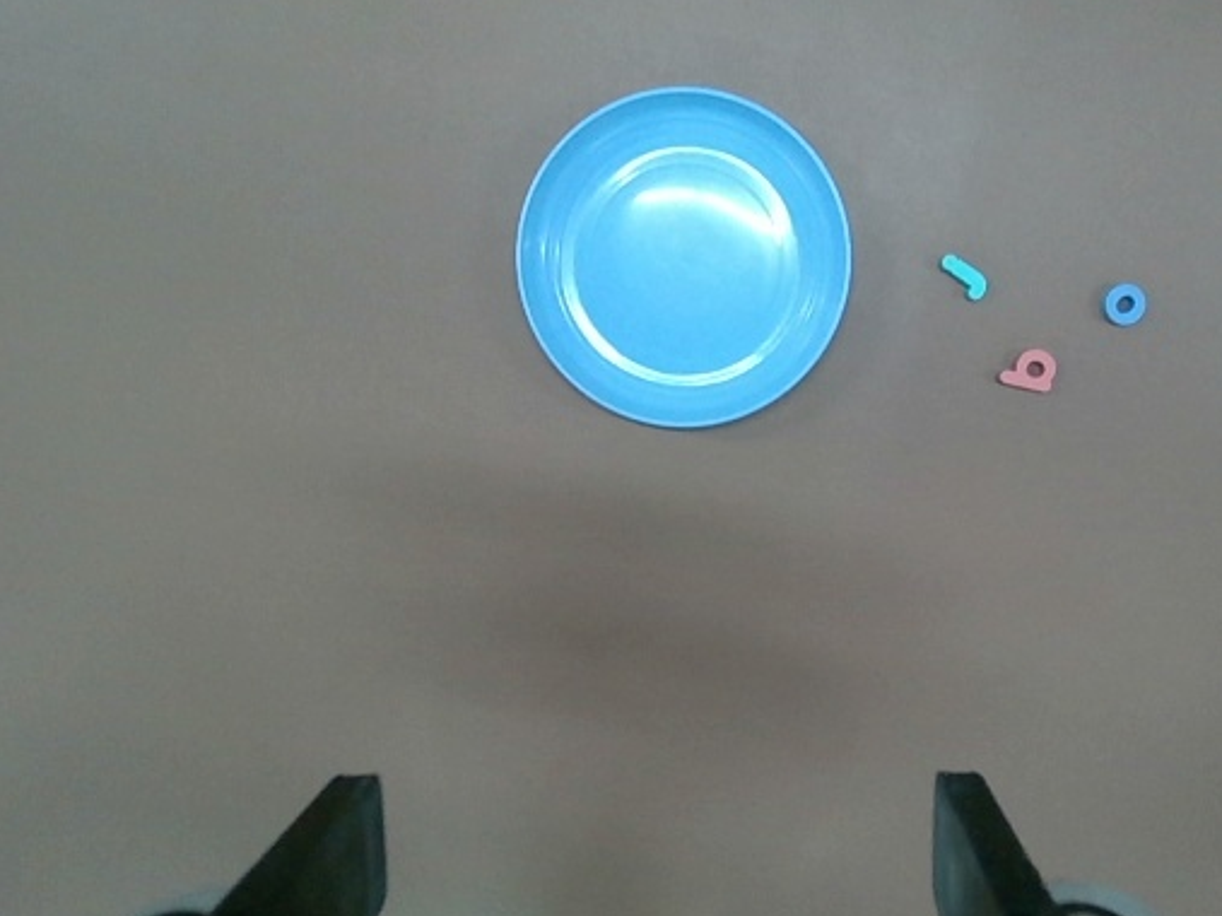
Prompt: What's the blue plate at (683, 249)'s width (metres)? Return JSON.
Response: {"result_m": 0.197}

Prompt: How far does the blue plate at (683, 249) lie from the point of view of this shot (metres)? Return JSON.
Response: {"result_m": 0.566}

